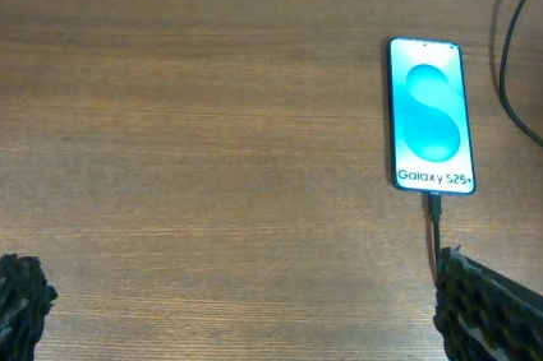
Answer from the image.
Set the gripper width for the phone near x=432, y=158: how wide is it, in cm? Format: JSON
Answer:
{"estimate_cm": 7.5}
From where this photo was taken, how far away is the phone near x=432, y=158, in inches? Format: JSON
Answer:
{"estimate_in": 14.9}
